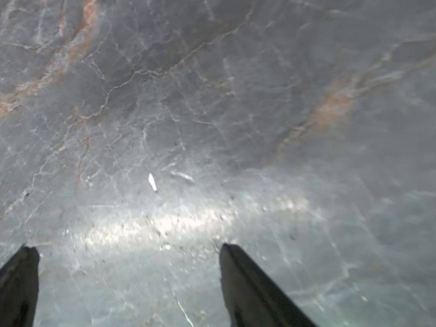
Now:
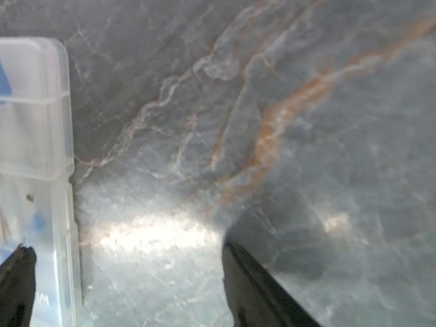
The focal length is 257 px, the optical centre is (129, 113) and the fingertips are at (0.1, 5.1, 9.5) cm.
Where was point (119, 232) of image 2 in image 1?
[8, 101]
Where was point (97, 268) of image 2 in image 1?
out of view
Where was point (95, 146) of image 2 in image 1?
out of view
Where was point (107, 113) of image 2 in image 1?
out of view
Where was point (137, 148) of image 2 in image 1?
[12, 27]
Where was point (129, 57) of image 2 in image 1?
out of view
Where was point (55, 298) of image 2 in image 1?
out of view
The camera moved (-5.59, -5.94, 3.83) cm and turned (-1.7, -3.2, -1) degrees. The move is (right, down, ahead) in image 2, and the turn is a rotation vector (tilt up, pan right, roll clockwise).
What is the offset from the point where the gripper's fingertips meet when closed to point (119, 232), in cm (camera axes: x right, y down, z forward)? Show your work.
Match in image 1: (8, 101)
Lens distortion: small
With the camera's turn undone = (8, 101) rotated by (1.7, 3.2, 1) degrees = (25, 92)
Disparity in y = 92 - 232 = -140 px
Pixels from centre = 92 - 113 = -21 px
Depth = (focal length * move down - pixels from centre * move ahead) / disparity = (257 * (-5.94) - (-21) * 3.83) / (-140) = (-1526.58 - (-80.43)) / (-140) = -1446.15 / (-140) = 10.3 cm
Right of the camera ~ -0.4 cm
Down from the camera ~ 4.5 cm
From the fingertips = (right, down, depth) - fingertips = (-0.4, 4.5, 10.3) - (0.1, 5.1, 9.5) = (-0.5, -0.6, 0.8) cm
If I closed now, would that point be between the fingertips? maybe
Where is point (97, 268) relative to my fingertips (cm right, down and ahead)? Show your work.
Match in image 1: out of view, so can't triangulate
Depth by eye ~ 11.9 cm
Right of the camera ~ -1.5 cm
Down from the camera ~ 6.7 cm
From the fingertips = (right, down, depth) - fingertips = (-1.5, 6.7, 11.9) - (0.1, 5.1, 9.5) = (-1.6, 1.6, 2.4) cm
If I closed now, would that point be between the fingertips? no
